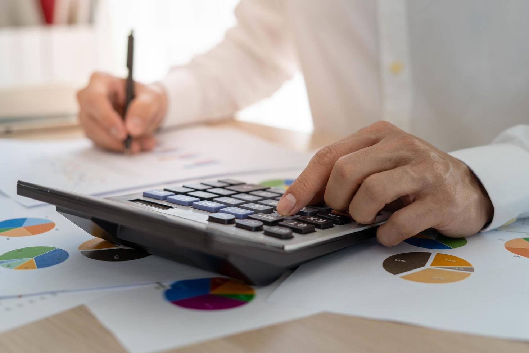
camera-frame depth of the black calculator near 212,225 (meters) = 0.423
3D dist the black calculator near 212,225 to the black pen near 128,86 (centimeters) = 32.6
